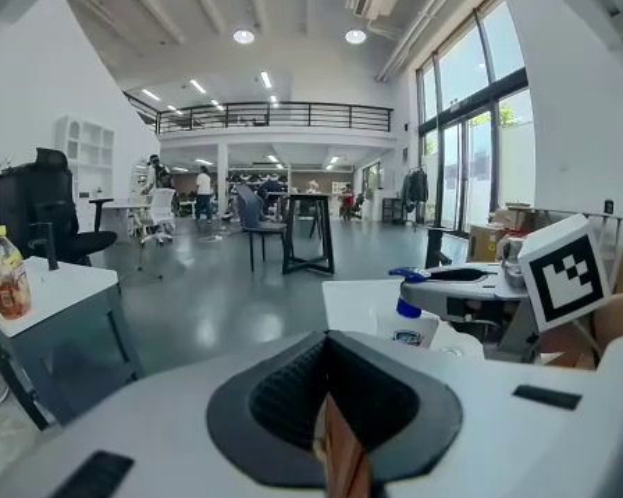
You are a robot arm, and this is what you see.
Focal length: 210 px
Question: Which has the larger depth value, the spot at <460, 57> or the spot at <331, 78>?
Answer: The spot at <331, 78>.

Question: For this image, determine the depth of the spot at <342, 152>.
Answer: 6.27 meters.

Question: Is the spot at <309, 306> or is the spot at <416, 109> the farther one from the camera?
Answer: The spot at <416, 109>.

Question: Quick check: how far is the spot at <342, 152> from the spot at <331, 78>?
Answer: 2.40 meters.

